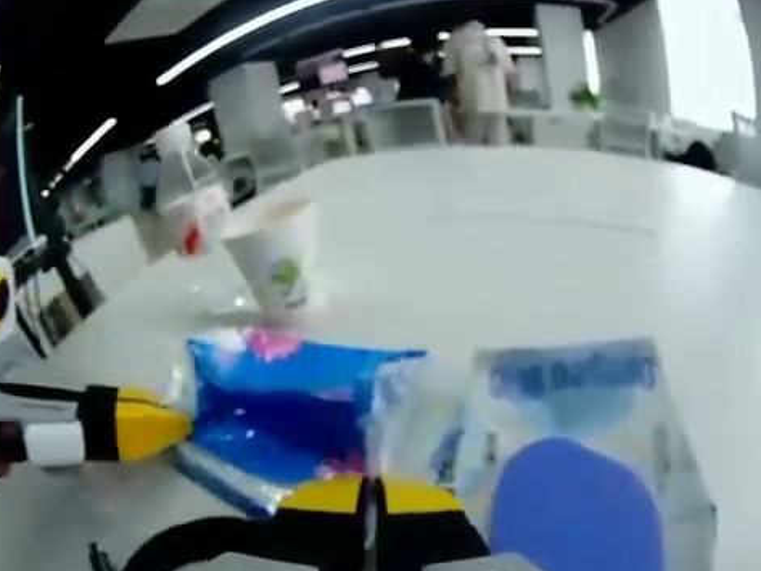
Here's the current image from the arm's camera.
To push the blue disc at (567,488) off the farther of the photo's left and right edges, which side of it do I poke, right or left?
right
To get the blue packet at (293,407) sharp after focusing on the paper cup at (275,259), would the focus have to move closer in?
yes
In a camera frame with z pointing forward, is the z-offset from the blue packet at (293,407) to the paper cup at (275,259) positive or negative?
positive
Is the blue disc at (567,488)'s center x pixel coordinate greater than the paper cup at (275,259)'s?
yes
